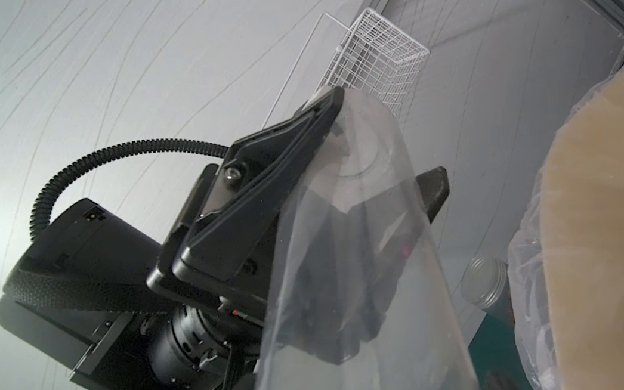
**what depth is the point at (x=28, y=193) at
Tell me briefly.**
About 59.4 cm from the camera.

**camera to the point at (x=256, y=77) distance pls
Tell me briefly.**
Depth: 57.8 cm.

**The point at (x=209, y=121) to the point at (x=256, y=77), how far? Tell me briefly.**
Close to 8.8 cm.

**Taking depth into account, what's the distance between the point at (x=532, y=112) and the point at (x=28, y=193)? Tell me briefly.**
73.7 cm or so.

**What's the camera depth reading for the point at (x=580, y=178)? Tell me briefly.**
It's about 23.4 cm away.

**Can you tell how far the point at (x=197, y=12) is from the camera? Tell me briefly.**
Around 55.9 cm.

